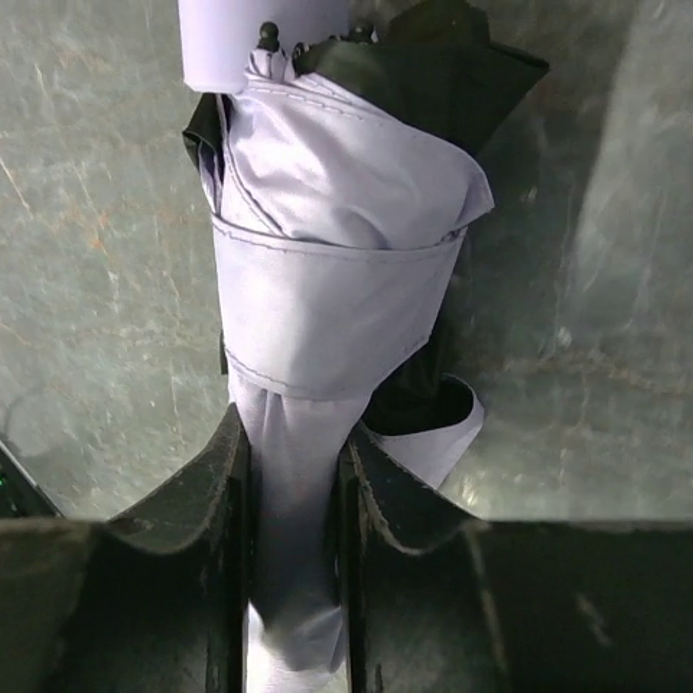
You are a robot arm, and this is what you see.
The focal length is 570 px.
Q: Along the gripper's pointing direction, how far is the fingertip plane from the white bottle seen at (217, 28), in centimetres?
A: 2.7 centimetres
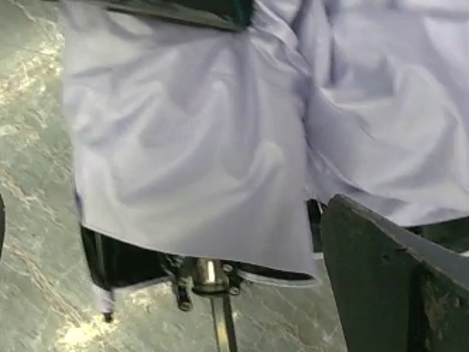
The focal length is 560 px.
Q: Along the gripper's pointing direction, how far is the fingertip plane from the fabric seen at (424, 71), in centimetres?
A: 3.9 centimetres
